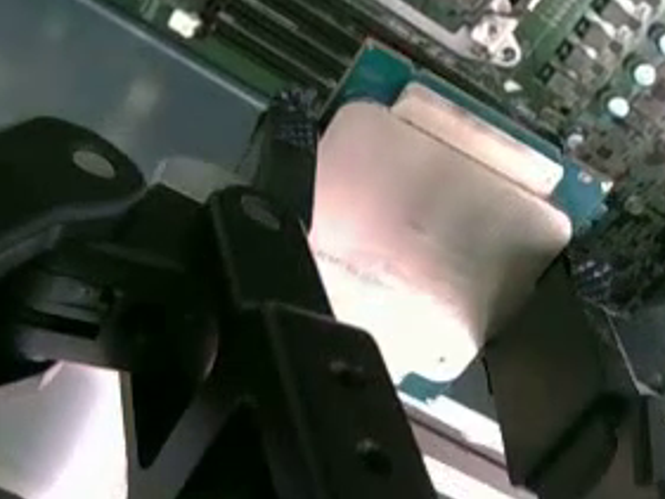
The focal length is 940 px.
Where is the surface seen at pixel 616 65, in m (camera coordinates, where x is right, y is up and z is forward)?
(0.105, 0.068, 0.349)

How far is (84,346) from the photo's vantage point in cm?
10.4

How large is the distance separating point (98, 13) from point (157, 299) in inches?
10.31

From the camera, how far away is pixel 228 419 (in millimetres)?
88

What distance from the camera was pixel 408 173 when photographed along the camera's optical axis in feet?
0.46

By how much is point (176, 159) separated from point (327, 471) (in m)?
0.06

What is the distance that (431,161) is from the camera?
5.53 inches

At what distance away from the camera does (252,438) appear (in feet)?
0.28

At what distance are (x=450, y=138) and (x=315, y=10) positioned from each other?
0.21 m

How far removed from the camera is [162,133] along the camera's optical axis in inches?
13.16

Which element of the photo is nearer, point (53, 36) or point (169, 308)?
point (169, 308)

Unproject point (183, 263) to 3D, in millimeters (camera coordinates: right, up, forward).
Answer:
(-17, -2, 106)

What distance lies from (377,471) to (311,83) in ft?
0.95

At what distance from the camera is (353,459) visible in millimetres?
76

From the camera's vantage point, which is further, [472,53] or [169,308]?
[472,53]

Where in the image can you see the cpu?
(427, 225)

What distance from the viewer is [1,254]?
0.292 ft

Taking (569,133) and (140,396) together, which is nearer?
(140,396)
